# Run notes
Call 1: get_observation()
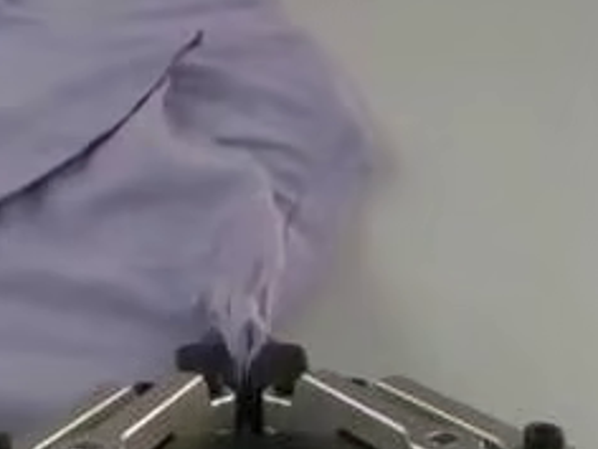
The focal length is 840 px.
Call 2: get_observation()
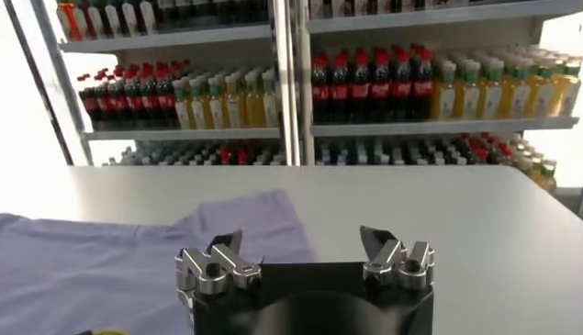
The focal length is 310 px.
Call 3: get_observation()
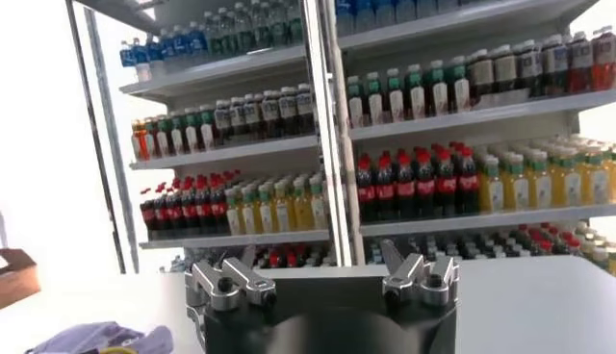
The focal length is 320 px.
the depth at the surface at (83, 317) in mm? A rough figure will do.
611 mm, roughly.
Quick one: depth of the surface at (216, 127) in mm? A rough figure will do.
Maybe 1347 mm.
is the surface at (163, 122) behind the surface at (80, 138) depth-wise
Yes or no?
No.
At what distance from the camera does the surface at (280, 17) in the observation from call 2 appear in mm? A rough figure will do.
Roughly 915 mm from the viewpoint.
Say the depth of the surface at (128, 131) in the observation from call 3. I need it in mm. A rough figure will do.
Depth: 2132 mm.
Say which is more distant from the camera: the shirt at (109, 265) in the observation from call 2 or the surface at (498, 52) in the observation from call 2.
the surface at (498, 52) in the observation from call 2
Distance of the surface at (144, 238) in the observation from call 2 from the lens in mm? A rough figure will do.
Around 445 mm.
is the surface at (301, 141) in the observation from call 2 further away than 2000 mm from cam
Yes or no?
No.
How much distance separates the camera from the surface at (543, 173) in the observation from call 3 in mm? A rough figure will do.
Looks like 1024 mm.
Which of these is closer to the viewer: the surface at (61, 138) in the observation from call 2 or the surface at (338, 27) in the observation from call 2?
That would be the surface at (338, 27) in the observation from call 2.
